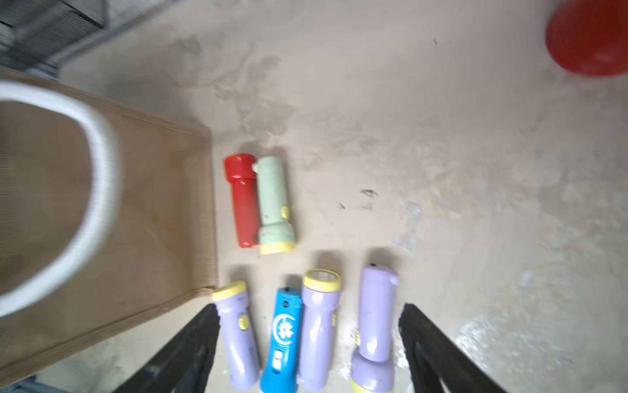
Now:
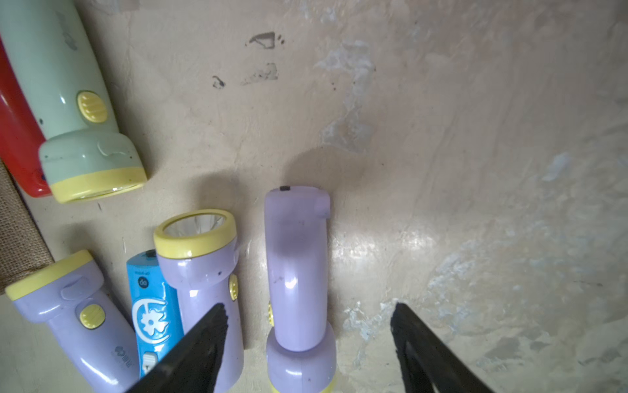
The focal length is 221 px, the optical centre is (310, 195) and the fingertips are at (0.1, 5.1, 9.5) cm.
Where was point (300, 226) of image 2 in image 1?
[383, 286]
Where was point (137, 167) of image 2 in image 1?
[294, 241]
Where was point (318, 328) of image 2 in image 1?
[386, 350]
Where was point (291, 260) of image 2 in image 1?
[376, 303]
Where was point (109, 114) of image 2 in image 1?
[287, 214]
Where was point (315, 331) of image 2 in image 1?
[385, 351]
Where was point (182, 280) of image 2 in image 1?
[313, 305]
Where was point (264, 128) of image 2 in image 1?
[362, 231]
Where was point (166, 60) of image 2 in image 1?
[317, 192]
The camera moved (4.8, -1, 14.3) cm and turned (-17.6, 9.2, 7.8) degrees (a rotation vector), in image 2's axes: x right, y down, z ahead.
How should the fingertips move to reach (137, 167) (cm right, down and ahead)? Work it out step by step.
Same point in image 1: (294, 241)
Lens distortion: small
Corrected for the turn = (294, 241) rotated by (17.6, -9.2, -7.8) degrees = (260, 177)
Shift in x = 260 - 137 = 123 px
Pixels from centre = 260 - 310 = -50 px
Depth = (focal length × move right - pixels from centre × move ahead) / shift = (221 × 4.8 - (-50) × 14.3) / 123 = (1060.8 - (-715)) / 123 = 1775.8 / 123 = 14.4 cm
Right of the camera = (x - centre x) × depth / focal length = (137 - 310) × 14.4 / 221 = -11.3 cm
Down from the camera = (y - centre y) × depth / focal length = (167 - 195) × 14.4 / 221 = -1.8 cm
From the fingertips = (right, down, depth) - fingertips = (-11.3, -1.8, 14.4) - (0.1, 5.1, 9.5) = (-11.4, -6.9, 4.9) cm
Between the fingers? no
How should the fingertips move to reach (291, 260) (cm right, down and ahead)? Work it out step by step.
Same point in image 1: (376, 303)
Lens distortion: small
Corrected for the turn = (376, 303) rotated by (17.6, -9.2, -7.8) degrees = (343, 219)
Shift in x = 343 - 291 = 52 px
Pixels from centre = 343 - 310 = 33 px
Depth = (focal length × move right - pixels from centre × move ahead) / shift = (221 × 4.8 - 33 × 14.3) / 52 = (1060.8 - 471.9) / 52 = 588.9 / 52 = 11.3 cm
Right of the camera ≈ -1.0 cm
Down from the camera ≈ 3.1 cm
From the fingertips = (right, down, depth) - fingertips = (-1.0, 3.1, 11.3) - (0.1, 5.1, 9.5) = (-1.1, -2.0, 1.8) cm
Between the fingers? no
